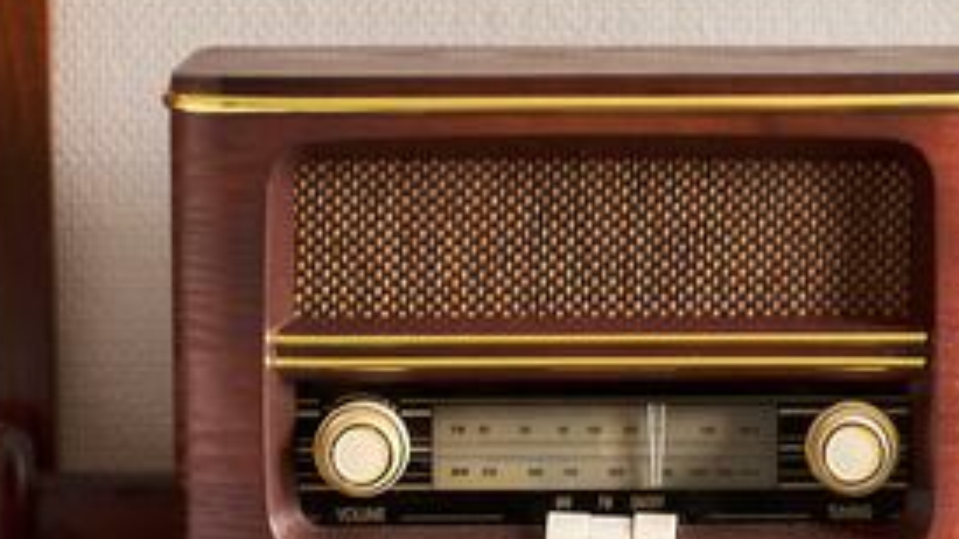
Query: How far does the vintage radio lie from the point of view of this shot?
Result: 2.02 m
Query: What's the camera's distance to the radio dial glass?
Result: 2.05 m
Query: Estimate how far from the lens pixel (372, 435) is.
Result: 2.03 m
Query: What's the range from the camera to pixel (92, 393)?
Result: 2.26 m
